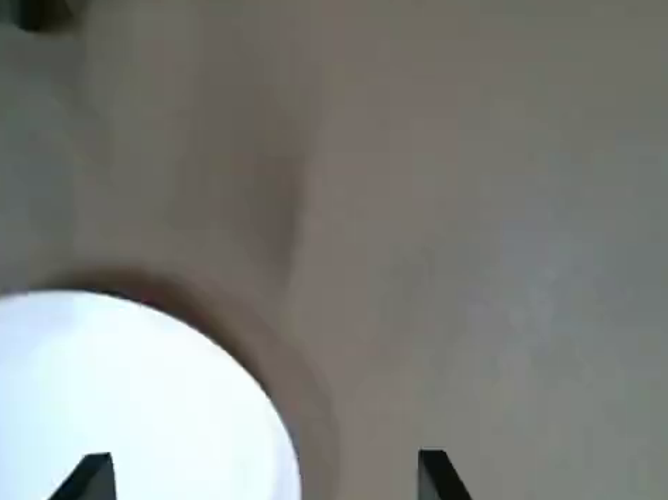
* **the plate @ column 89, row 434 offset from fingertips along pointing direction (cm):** 9.3
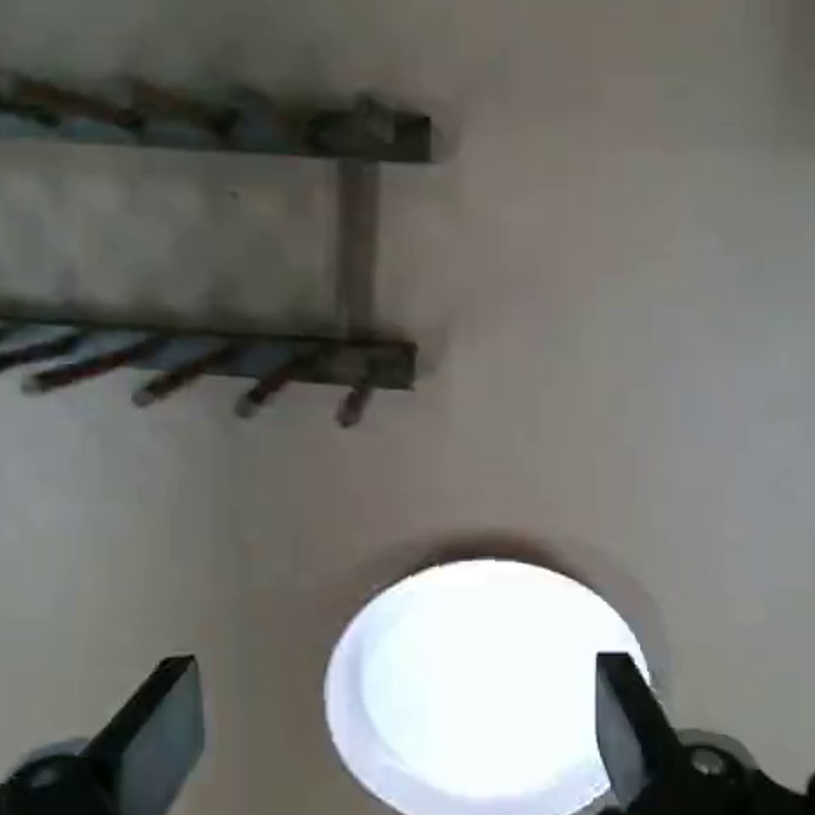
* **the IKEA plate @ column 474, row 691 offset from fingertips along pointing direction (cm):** 23.3
